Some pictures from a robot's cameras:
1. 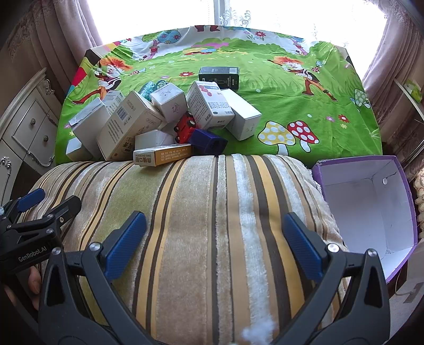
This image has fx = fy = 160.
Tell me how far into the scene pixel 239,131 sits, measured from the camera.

9.1 inches

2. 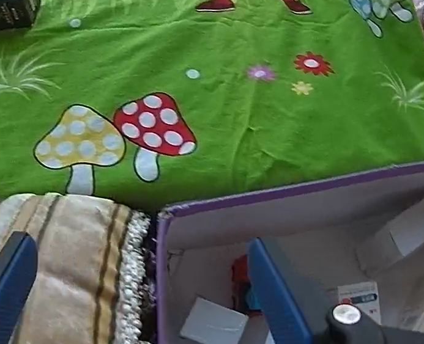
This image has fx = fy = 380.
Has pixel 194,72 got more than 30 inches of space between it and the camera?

no

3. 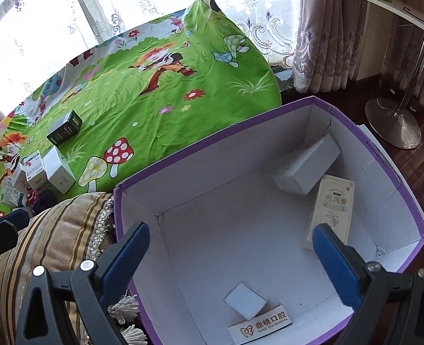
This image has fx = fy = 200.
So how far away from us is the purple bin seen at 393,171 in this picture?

6.3 inches

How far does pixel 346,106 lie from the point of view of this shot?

38.1 inches

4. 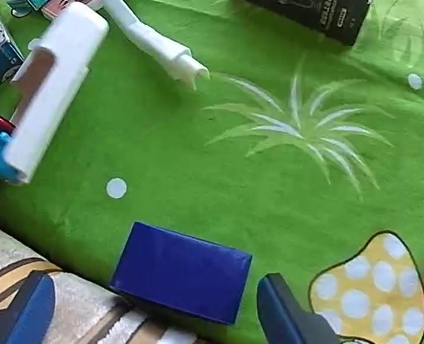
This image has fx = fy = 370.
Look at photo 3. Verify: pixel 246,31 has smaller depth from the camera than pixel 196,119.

no

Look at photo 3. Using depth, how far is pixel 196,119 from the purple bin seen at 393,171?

10.4 inches

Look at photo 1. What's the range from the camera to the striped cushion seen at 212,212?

4.3 inches

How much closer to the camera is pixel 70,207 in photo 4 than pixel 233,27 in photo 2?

6.4 inches

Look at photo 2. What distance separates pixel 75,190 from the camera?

9.4 inches

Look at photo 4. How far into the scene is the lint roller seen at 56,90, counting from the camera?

5.9 inches

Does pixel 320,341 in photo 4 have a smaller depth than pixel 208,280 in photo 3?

yes

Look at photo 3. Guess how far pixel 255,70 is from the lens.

11.8 inches

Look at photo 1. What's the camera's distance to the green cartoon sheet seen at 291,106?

11.5 inches

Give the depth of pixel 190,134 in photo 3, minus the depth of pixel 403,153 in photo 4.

3.5 inches

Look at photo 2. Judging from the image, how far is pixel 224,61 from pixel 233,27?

1.8 inches

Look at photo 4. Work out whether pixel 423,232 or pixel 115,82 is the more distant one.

pixel 115,82

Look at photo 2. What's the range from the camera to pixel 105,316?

6.7 inches

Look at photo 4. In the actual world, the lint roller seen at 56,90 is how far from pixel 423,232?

7.4 inches

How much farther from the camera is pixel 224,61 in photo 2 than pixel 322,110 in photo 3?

2.4 inches

